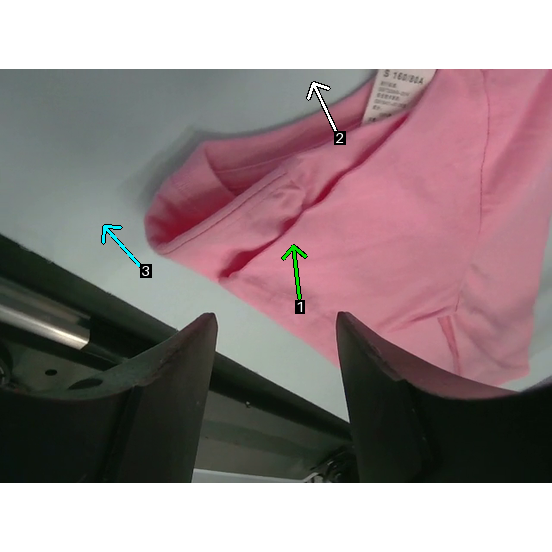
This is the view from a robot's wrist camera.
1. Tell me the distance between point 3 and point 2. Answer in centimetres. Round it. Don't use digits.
Twelve centimetres
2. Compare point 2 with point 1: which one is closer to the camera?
Point 2
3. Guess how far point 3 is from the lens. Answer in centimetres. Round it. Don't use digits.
Seventeen centimetres
